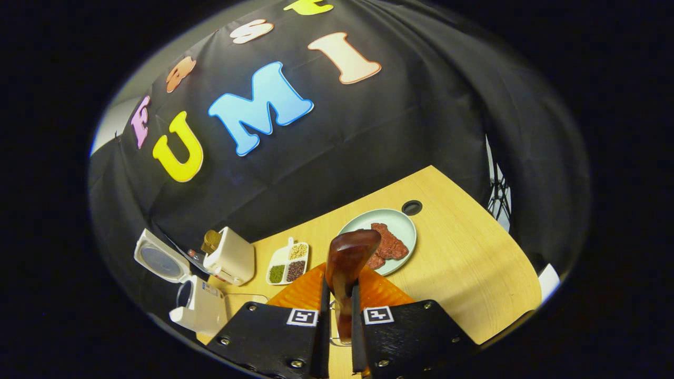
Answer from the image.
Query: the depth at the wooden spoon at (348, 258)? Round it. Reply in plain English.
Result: In camera coordinates, the wooden spoon at (348, 258) has a depth of 8 cm.
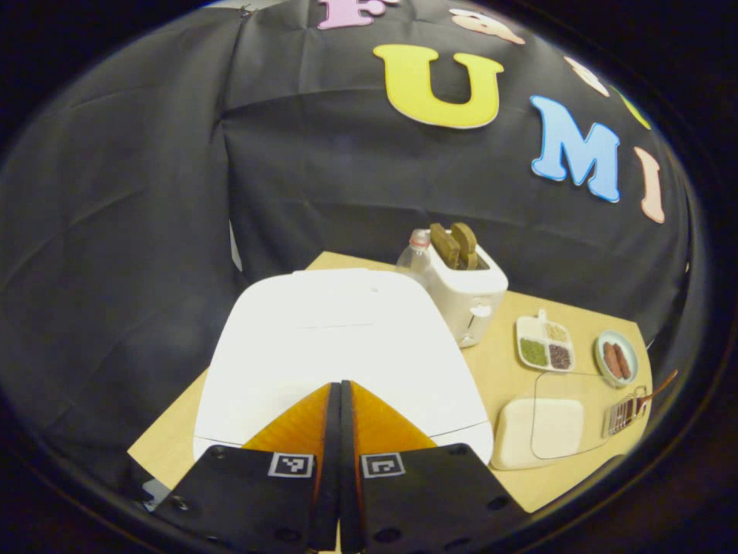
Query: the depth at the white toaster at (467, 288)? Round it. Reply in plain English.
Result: In camera coordinates, the white toaster at (467, 288) has a depth of 38 cm.
